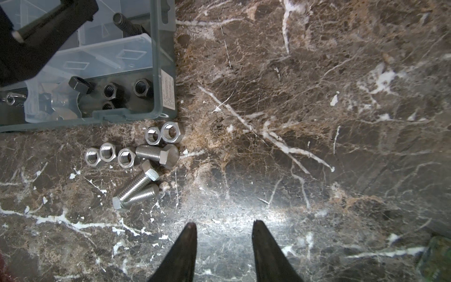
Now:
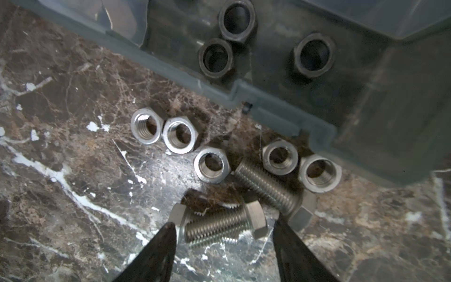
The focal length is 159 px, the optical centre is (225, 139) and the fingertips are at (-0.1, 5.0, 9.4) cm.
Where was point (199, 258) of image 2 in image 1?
[149, 222]
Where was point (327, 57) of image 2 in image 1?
[145, 85]
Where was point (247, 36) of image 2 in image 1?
[116, 94]
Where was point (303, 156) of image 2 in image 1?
[160, 129]
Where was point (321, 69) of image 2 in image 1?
[145, 91]
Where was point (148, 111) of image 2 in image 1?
[91, 149]
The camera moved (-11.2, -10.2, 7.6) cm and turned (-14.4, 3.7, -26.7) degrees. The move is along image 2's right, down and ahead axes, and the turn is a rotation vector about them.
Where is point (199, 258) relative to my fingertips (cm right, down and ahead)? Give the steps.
Match in image 1: (149, 222)
Lens distortion: small
With the camera's turn undone = (149, 222) rotated by (14.4, -3.7, 26.7) degrees = (122, 137)
Shift in y = 137 − 258 = -121 px
Pixels from centre = 137 − 139 = -2 px
Depth = (focal length × move down − pixels from centre × move ahead) ÷ shift = (159 × (-10.2) − (-2) × 7.6) ÷ (-121) = (-1621.8 − (-15.2)) ÷ (-121) = -1606.6 ÷ (-121) = 13.3 cm
Right of the camera ≈ -2.2 cm
Down from the camera ≈ 9.4 cm
Offset = (right, down, depth) − fingertips = (-2.2, 9.4, 13.3) − (-0.1, 5.0, 9.4) = (-2.1, 4.4, 3.9) cm
If I closed now, would that point be between the fingertips? no
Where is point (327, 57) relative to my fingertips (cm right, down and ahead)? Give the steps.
Match in image 1: (145, 85)
Lens distortion: small
With the camera's turn undone = (145, 85) rotated by (14.4, -3.7, 26.7) degrees = (168, -8)
Shift in x = 168 − 327 = -159 px
Pixels from centre = 168 − 225 = -57 px
Depth = (focal length × move right − pixels from centre × move ahead) ÷ shift = (159 × (-11.2) − (-57) × 7.6) ÷ (-159) = (-1780.8 − (-433.2)) ÷ (-159) = -1347.6 ÷ (-159) = 8.5 cm
Right of the camera ≈ 5.5 cm
Down from the camera ≈ -4.1 cm
Offset = (right, down, depth) − fingertips = (5.5, -4.1, 8.5) − (-0.1, 5.0, 9.4) = (5.6, -9.1, -0.9) cm
If I closed now, would that point be between the fingertips? no
